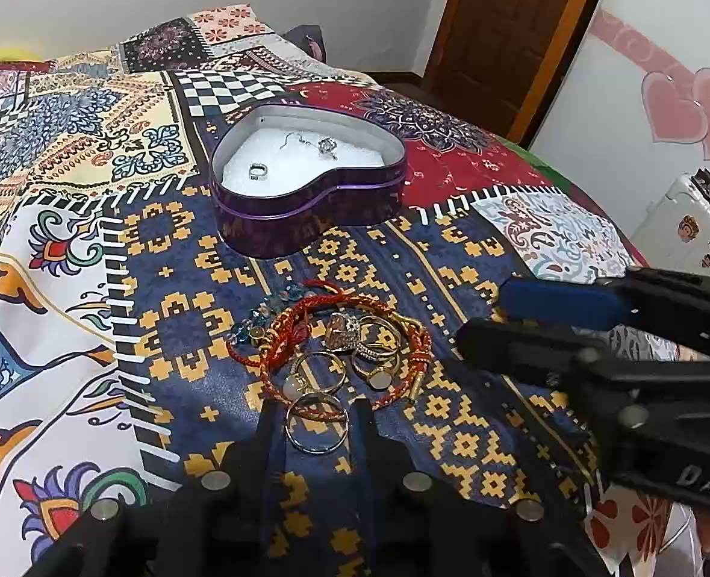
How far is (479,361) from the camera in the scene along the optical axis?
125 mm

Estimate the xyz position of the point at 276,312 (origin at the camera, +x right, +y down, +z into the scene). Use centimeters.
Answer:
(-3.2, 1.0, 14.9)

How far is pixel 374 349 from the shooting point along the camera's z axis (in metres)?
0.144

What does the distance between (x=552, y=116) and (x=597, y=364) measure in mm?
1187

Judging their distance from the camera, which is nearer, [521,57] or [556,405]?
[556,405]

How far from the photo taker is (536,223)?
0.199 m

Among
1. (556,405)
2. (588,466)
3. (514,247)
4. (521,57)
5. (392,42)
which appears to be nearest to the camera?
(588,466)

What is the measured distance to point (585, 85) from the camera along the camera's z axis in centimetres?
81.7

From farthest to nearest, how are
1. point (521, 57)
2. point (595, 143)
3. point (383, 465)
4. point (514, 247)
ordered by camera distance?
point (521, 57), point (595, 143), point (514, 247), point (383, 465)

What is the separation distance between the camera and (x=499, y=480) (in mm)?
109

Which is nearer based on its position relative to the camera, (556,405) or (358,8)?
(556,405)

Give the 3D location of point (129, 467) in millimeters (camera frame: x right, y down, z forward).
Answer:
(-62, 49, 80)

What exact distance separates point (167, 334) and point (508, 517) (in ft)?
0.432

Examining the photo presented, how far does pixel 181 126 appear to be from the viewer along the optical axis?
227 mm

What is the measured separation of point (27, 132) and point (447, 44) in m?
2.071

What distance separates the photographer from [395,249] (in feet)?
0.578

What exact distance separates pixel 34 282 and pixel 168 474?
113mm

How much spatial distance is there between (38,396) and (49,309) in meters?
0.051

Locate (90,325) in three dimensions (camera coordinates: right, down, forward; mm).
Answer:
(-111, 14, 126)

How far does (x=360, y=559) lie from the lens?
88 millimetres

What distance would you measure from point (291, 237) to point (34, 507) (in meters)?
0.144

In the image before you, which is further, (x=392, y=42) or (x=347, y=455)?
(x=392, y=42)

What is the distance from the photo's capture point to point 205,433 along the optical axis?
0.106m
